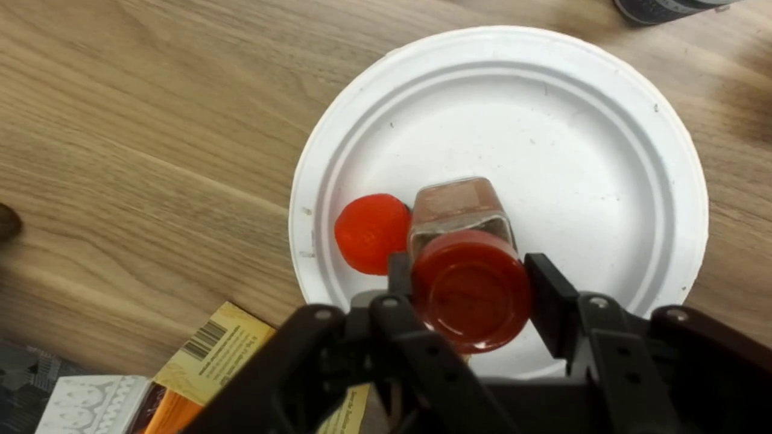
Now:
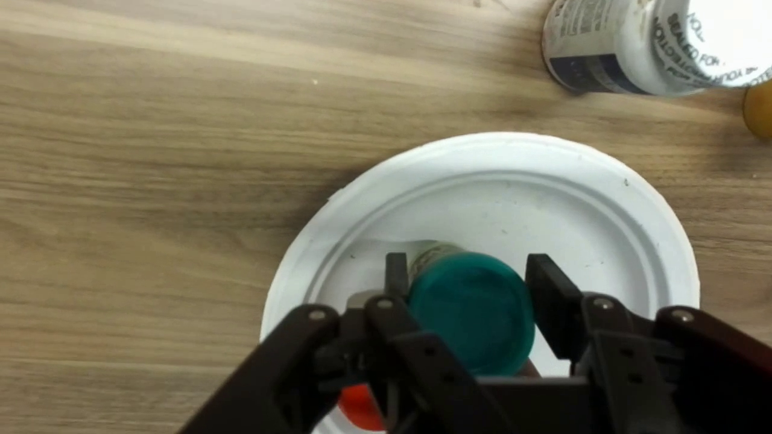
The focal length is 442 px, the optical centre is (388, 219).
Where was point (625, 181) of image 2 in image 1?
[655, 106]
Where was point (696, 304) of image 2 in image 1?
[697, 260]
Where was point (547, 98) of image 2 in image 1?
[605, 23]
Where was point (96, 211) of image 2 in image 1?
[202, 28]
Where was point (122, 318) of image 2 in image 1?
[194, 127]
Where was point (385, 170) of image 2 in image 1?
[436, 42]
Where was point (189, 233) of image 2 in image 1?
[266, 67]
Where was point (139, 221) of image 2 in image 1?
[231, 46]
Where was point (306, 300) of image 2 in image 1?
[343, 147]
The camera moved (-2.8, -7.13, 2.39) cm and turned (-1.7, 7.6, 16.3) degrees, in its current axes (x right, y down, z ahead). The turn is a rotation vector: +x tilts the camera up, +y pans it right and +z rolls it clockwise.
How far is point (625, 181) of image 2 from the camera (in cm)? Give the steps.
Match in image 1: (655, 106)
Lens distortion: small
With the camera's turn undone = (655, 106) rotated by (1.7, -7.6, -16.3) degrees = (543, 41)
Parallax in y = 41 - 181 = -140 px
Pixels from centre = 41 - 219 = -178 px
Depth = (focal length × move down - pixels from centre × move ahead) / parallax = (442 × (-7.13) - (-178) × 2.39) / (-140) = (-3151.46 - (-425.42)) / (-140) = -2726.04 / (-140) = 19.5 cm
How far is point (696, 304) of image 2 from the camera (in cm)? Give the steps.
Match in image 1: (697, 260)
Lens distortion: small
With the camera's turn undone = (697, 260) rotated by (1.7, -7.6, -16.3) degrees = (615, 171)
Parallax in y = 171 - 304 = -133 px
Pixels from centre = 171 - 219 = -48 px
Depth = (focal length × move down - pixels from centre × move ahead) / parallax = (442 × (-7.13) - (-48) × 2.39) / (-133) = (-3151.46 - (-114.72)) / (-133) = -3036.74 / (-133) = 22.8 cm
